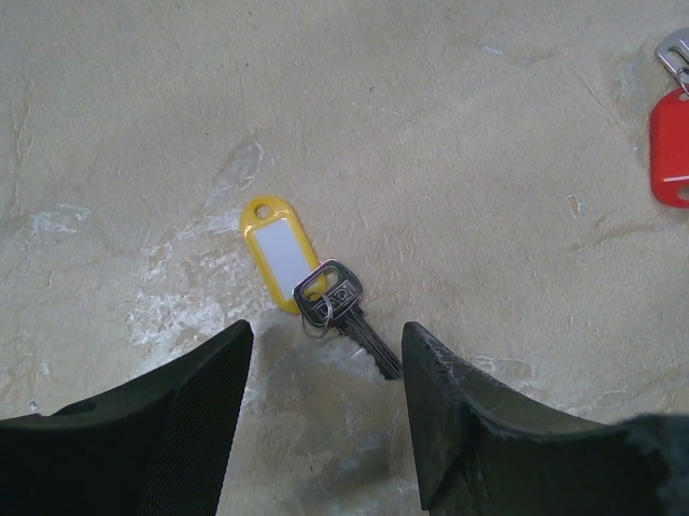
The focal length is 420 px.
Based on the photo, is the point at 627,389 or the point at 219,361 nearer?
the point at 219,361

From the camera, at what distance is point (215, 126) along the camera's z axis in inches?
6.76

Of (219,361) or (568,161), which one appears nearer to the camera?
(219,361)

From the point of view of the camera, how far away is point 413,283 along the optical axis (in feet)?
0.533

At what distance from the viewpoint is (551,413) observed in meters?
0.073

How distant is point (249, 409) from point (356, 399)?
0.133 ft

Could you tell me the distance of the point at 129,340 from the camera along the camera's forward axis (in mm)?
161

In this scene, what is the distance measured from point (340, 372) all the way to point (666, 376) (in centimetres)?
12.4

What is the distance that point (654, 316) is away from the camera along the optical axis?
6.30 inches

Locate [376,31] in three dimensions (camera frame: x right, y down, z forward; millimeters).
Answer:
(11, -98, 177)

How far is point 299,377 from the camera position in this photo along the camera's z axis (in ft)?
0.519

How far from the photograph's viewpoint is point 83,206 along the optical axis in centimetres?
16.8

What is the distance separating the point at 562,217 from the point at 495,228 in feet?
0.089

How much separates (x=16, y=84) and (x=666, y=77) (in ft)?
0.896

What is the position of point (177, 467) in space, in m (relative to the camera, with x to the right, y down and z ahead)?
(-0.034, 0.040, 0.081)

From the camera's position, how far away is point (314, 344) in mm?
160

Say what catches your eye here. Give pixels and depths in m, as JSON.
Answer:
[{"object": "silver key", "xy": [347, 313], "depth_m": 0.159}, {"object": "yellow tag", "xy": [277, 254], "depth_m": 0.163}]
